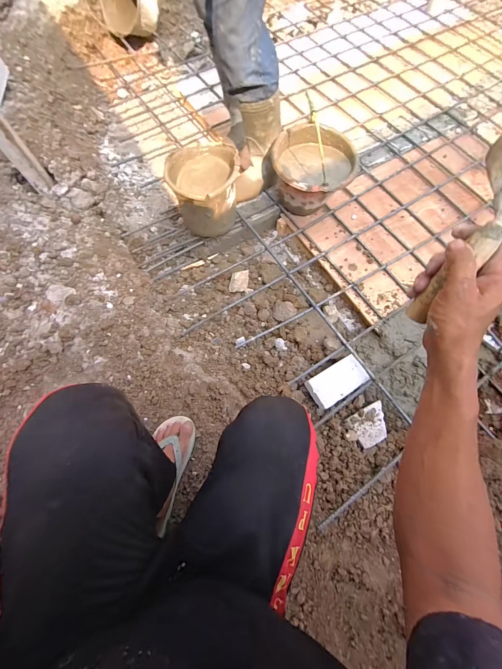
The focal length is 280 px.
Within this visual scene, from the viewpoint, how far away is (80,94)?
129.6 cm

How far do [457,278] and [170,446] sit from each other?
61.2 cm

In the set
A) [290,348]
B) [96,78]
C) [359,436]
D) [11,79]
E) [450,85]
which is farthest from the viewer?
[96,78]

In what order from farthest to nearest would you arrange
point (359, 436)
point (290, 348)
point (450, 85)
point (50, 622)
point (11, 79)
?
point (450, 85) > point (11, 79) > point (290, 348) > point (359, 436) > point (50, 622)

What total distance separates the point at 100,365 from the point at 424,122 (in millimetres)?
1600

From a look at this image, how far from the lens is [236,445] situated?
411 millimetres

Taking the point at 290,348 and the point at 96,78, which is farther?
the point at 96,78

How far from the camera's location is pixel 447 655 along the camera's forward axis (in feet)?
0.708

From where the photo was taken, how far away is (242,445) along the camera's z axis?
406 millimetres

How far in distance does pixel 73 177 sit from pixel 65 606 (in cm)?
116.1

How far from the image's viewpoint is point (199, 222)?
98.9 cm

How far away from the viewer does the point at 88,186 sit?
0.950 metres

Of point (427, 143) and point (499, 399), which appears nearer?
point (499, 399)

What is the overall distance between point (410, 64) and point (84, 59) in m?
1.582

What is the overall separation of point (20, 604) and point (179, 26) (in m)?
2.245

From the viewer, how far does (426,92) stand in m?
1.259

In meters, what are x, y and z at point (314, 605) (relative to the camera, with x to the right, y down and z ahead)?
(0.138, 0.588, 0.600)

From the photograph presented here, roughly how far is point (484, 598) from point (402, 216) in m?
1.137

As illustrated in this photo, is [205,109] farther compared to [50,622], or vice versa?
[205,109]

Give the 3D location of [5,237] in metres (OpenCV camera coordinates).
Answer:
(-0.748, -0.296, 0.844)

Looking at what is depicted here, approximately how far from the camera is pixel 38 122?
42.75 inches

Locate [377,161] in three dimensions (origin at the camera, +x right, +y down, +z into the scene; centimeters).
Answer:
(52.6, -72.1, 115.5)

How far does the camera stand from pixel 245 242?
1.062 m
